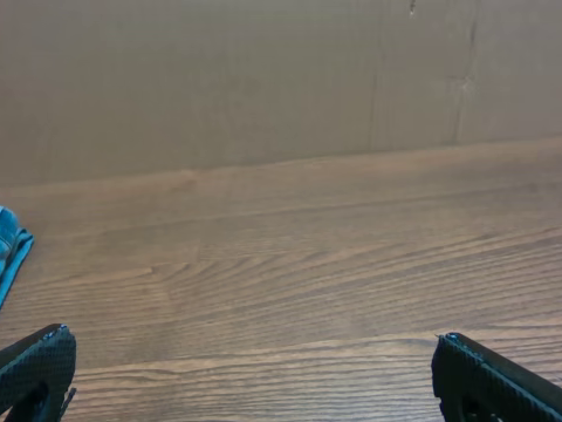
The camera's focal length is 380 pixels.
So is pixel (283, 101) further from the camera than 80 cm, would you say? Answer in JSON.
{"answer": false}

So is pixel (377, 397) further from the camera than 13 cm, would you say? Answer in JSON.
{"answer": true}

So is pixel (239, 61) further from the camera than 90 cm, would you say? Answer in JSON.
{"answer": false}

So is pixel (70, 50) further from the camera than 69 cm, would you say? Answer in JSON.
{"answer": false}

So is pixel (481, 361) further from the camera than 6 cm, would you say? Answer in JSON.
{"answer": true}

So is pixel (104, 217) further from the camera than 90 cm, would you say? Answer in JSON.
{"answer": false}

